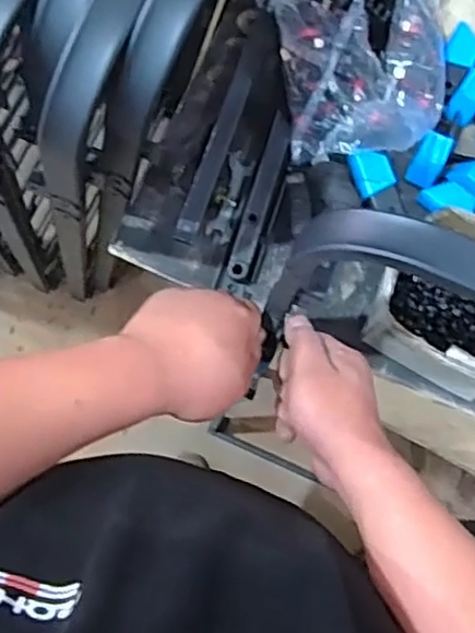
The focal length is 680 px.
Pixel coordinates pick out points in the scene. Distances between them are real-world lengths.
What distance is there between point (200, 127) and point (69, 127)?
0.28 metres

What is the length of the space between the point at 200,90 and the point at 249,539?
49.5cm

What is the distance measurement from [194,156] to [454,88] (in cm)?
27.9

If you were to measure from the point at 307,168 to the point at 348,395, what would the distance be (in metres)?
0.28

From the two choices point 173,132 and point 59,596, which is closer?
point 59,596

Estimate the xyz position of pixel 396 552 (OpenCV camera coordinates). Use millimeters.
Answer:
(101, 148, 446)

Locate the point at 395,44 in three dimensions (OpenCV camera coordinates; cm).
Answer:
(16.0, -27.5, 67.2)

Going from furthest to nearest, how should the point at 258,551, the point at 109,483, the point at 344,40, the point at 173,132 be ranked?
the point at 173,132 → the point at 344,40 → the point at 109,483 → the point at 258,551

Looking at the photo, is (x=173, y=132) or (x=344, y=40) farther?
(x=173, y=132)

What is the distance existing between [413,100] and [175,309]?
1.199 feet

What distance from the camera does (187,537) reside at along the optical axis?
0.35 meters

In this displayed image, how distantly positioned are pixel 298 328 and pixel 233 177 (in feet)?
0.73

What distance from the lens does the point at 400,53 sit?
0.67m

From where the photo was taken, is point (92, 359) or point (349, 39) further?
point (349, 39)

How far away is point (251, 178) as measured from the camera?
2.247ft

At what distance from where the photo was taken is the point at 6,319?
138.6 cm

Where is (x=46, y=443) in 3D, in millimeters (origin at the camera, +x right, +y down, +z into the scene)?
(-108, 71, 387)

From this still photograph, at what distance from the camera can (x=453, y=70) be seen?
2.276 ft

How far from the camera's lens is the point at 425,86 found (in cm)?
67.1

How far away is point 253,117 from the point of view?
2.311ft

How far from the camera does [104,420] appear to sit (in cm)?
41.3

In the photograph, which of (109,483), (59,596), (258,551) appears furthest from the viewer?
(109,483)

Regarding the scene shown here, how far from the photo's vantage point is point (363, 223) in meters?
0.41
